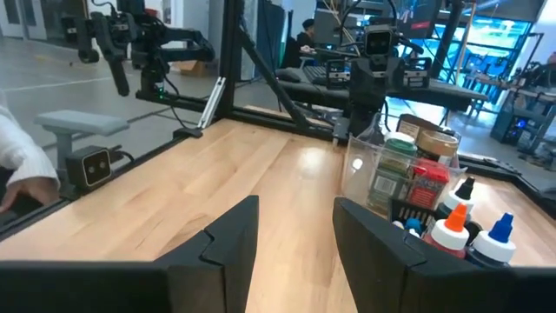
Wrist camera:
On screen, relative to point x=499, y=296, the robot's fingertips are higher.
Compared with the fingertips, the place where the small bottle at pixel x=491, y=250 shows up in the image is lower.
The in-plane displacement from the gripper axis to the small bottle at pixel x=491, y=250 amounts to 7 inches right and 4 inches down.
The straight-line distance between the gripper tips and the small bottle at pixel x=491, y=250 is 9 inches.
